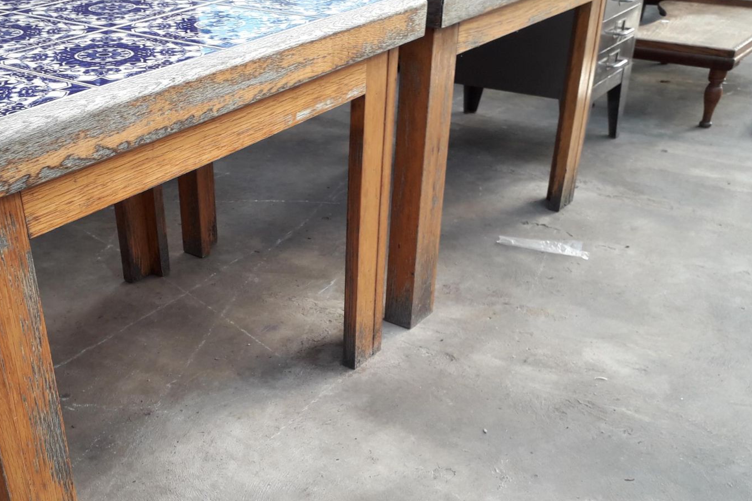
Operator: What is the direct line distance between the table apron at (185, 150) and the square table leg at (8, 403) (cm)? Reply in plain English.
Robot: They're about 40 cm apart.
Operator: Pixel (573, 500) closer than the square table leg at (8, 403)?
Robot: No
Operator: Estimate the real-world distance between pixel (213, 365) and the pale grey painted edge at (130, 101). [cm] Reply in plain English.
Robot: It's about 85 cm.
